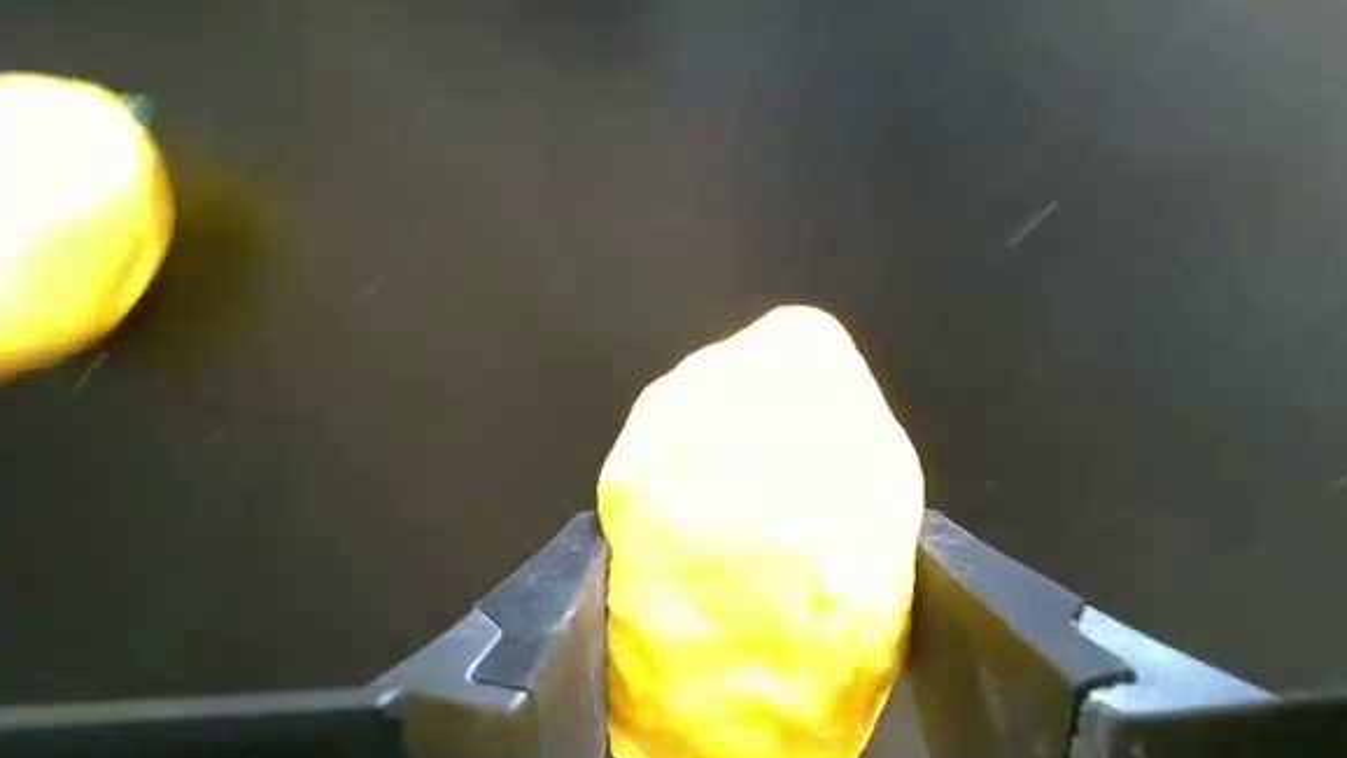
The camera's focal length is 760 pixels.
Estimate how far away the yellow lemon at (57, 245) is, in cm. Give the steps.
Real size: about 6.4 cm
Edges: (57, 78), (57, 360)
Apparent size = 360 - 78 = 282 px
Depth = focal length * real size / apparent size = 760 * 6.4 / 282 = 17.2 cm
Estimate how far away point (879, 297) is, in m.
0.18
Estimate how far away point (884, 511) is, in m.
0.09
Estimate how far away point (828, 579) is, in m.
0.08
